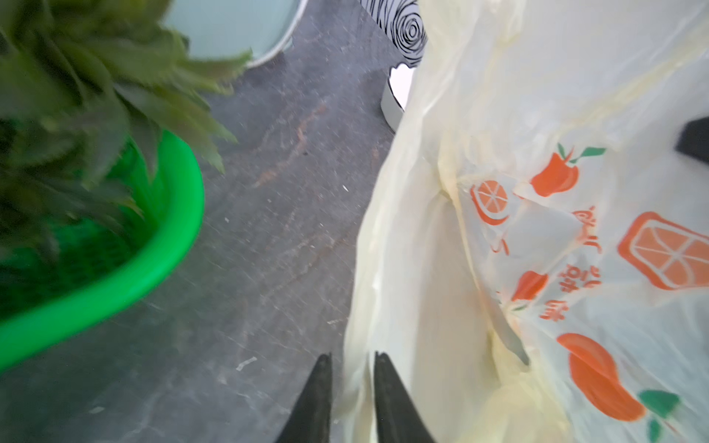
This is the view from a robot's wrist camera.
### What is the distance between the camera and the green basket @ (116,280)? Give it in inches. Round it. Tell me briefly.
Looks like 5 inches.

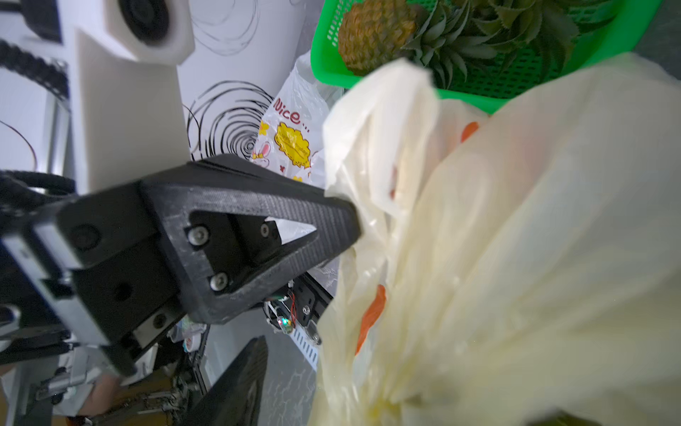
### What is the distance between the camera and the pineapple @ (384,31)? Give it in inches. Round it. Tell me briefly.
Looks like 12 inches.

